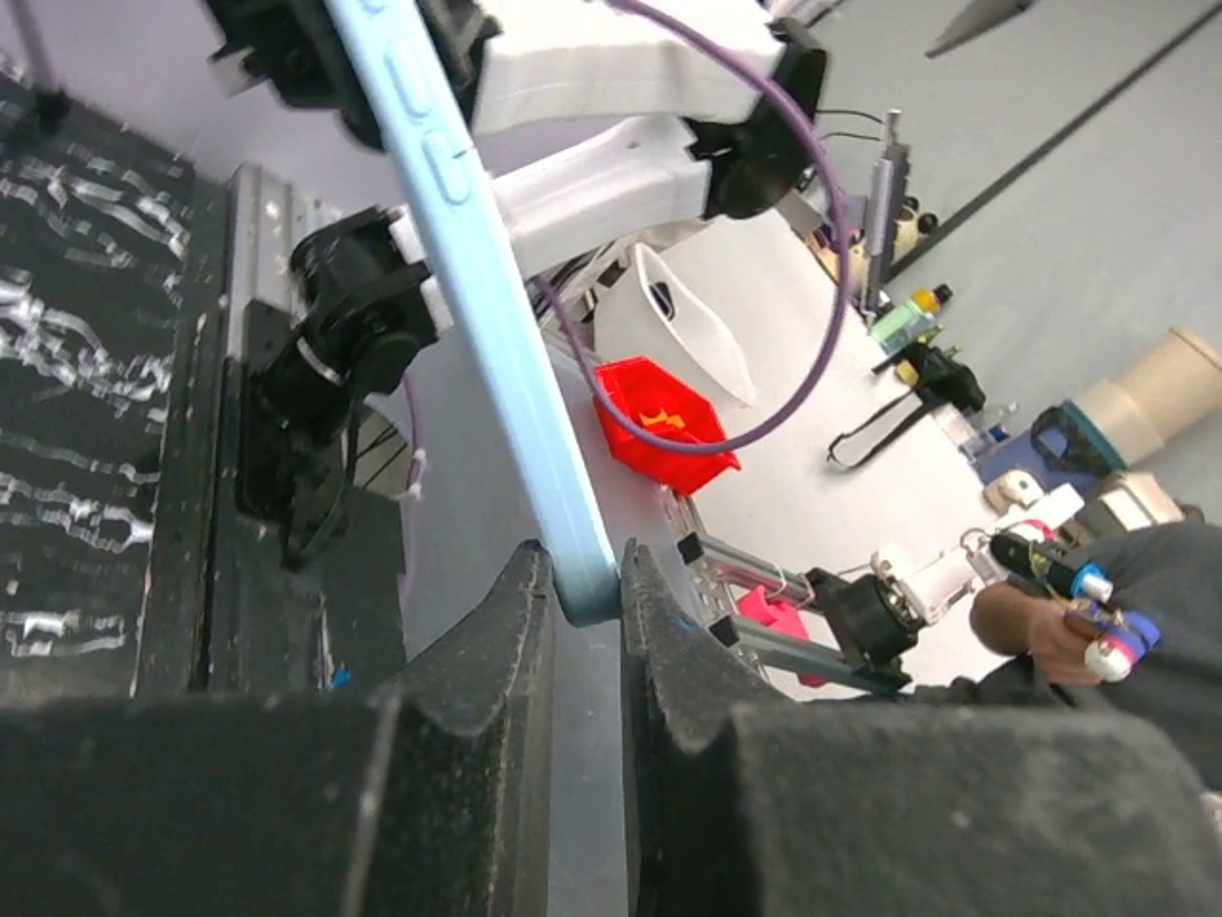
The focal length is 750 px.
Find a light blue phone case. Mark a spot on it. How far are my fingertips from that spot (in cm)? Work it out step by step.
Where the fingertips would meet: at (587, 556), depth ≈ 14.9 cm
Light blue phone case: at (384, 33), depth ≈ 11.9 cm
Forward = object depth - fingertip depth = 11.9 - 14.9 = -3.0 cm
Right of the fingertips ≈ -3.2 cm
Down from the fingertips ≈ -8.7 cm
Distance = √(forward² + right² + down²) = √((-3.0)² + (-3.2)² + (-8.7)²) = 9.7 cm
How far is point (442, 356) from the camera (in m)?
0.712
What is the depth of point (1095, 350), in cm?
225.9
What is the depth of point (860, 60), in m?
3.039
